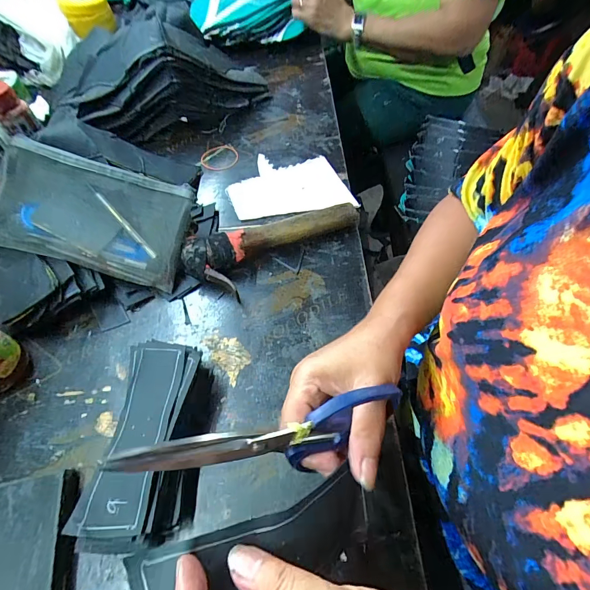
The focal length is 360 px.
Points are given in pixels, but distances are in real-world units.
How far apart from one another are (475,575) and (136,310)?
423mm

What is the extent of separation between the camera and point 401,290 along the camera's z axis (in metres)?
0.32

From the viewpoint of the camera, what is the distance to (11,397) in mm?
370

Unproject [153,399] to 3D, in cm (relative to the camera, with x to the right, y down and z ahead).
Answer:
(-12.5, 9.3, 31.8)

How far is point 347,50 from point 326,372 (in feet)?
2.60

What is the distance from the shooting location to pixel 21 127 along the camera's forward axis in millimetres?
557

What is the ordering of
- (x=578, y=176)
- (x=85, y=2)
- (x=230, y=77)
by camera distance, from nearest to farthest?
1. (x=578, y=176)
2. (x=230, y=77)
3. (x=85, y=2)

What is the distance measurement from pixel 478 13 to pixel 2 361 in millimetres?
917

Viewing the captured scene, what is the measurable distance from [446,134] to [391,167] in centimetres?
32.0

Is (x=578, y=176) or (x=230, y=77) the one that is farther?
(x=230, y=77)

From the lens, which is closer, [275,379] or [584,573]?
[584,573]

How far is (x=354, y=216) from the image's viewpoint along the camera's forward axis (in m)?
0.46

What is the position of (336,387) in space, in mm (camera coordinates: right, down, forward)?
(30, 66, 259)

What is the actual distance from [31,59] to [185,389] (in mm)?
766

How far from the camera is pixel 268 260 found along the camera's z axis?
449 millimetres

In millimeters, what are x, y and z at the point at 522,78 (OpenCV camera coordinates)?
(1187, -1126, 1873)

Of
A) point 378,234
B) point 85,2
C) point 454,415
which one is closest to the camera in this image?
point 454,415

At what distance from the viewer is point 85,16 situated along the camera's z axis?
2.330 ft

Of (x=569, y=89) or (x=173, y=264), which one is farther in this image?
(x=173, y=264)

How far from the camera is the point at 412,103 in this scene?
2.846 feet

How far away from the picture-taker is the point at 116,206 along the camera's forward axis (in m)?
0.42

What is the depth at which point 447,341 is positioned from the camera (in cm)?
26.5

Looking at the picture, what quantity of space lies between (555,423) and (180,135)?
0.61 m
